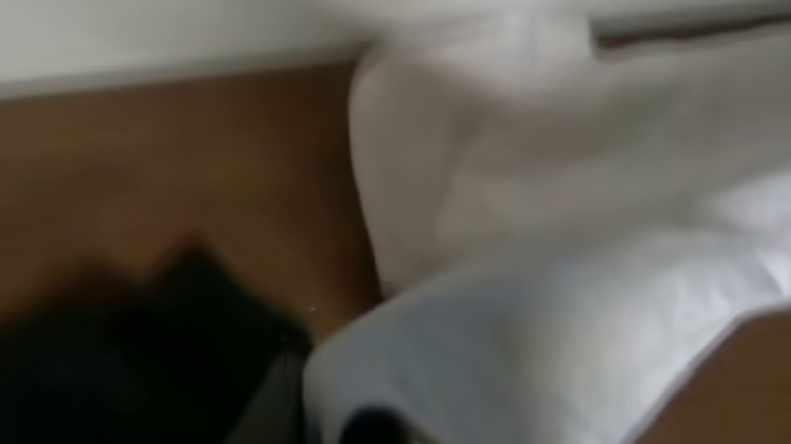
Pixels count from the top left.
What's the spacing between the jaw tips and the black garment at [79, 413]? roughly 34.1cm
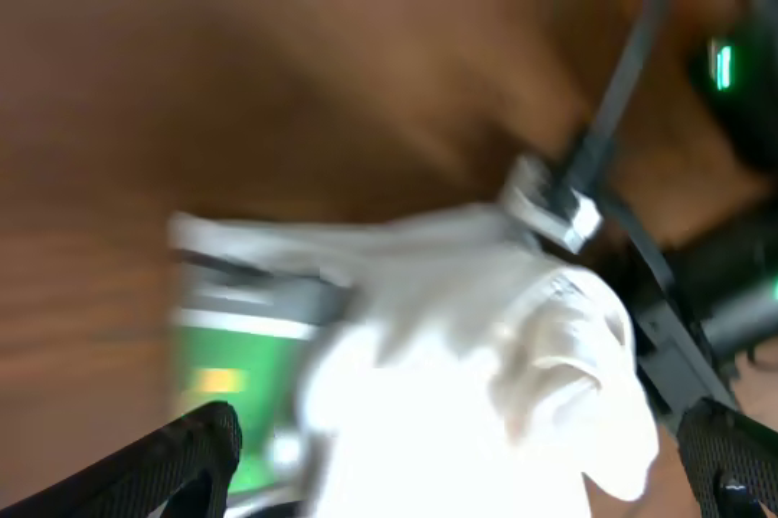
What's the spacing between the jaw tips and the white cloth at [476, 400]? roughly 10.2cm
